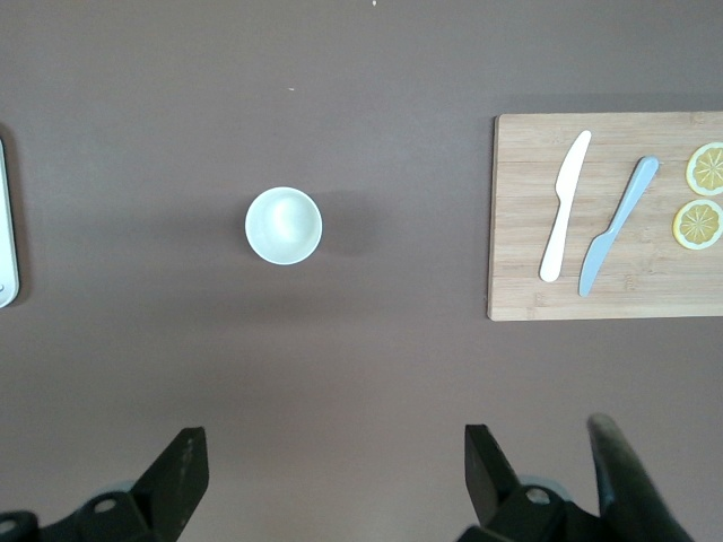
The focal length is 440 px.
wooden cutting board position in the image: (520,216)
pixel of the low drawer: no low drawer in view
the surface at (90,288) camera range: 52.1 centimeters
